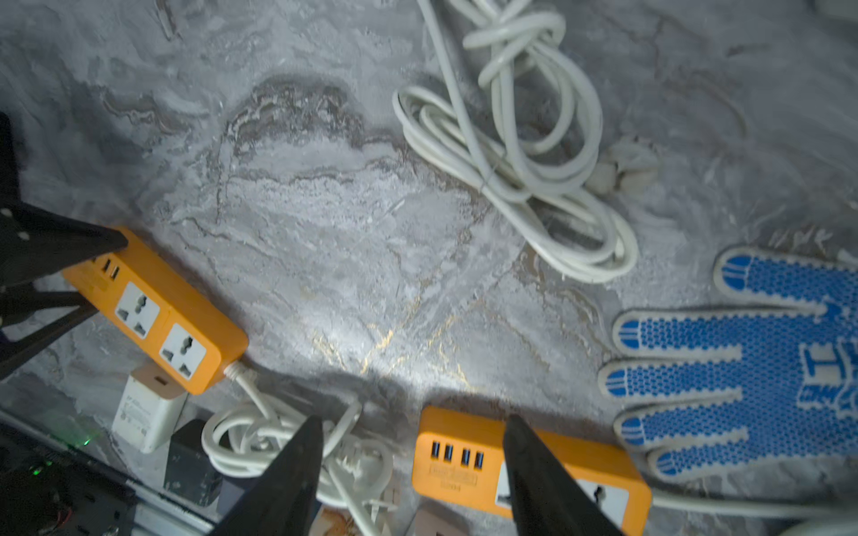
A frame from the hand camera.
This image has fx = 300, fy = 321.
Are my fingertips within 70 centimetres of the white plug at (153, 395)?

yes

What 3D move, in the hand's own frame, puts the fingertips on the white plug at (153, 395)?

left 22.7 centimetres, down 12.0 centimetres, forward 11.8 centimetres

